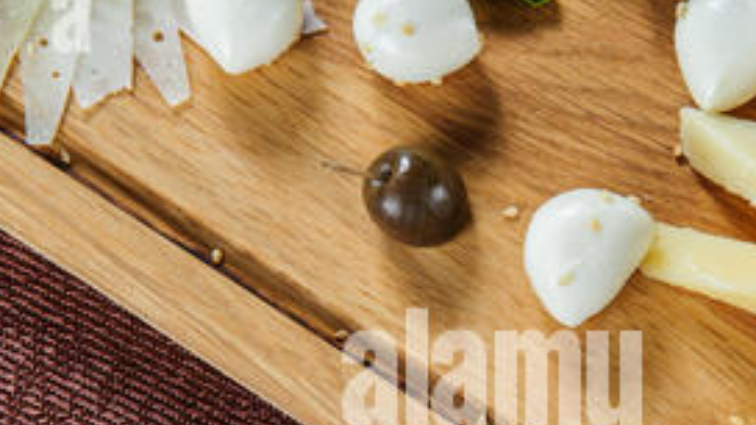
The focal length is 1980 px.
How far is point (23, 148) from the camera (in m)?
0.367
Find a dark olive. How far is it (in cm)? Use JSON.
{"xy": [415, 195], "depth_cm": 35.1}
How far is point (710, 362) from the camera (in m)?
0.360
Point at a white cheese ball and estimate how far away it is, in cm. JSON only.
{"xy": [585, 251], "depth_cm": 35.1}
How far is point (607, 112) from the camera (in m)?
0.371
